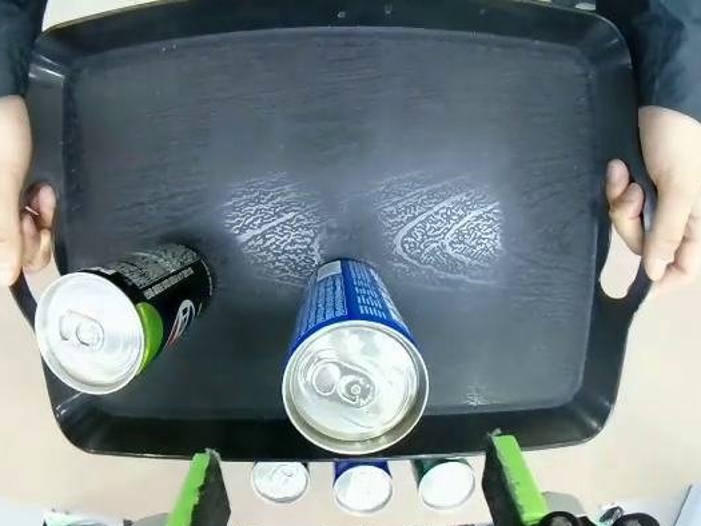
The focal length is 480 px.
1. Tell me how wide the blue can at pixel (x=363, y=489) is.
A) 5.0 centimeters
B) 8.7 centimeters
A
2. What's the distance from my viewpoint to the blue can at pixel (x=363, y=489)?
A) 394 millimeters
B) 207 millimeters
A
